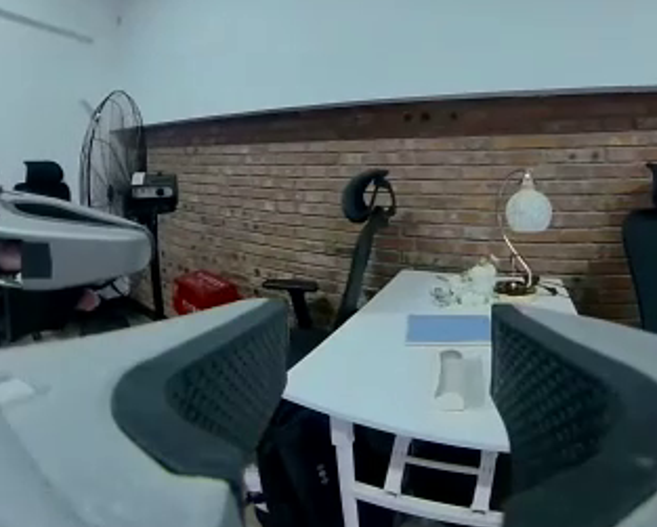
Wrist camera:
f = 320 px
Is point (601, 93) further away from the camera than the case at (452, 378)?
Yep
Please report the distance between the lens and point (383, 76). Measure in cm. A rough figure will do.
Around 102 cm
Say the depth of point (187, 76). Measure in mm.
Around 1569 mm
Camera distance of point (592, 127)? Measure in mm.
Around 808 mm
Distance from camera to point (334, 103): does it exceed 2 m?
Nope
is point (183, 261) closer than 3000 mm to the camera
Yep
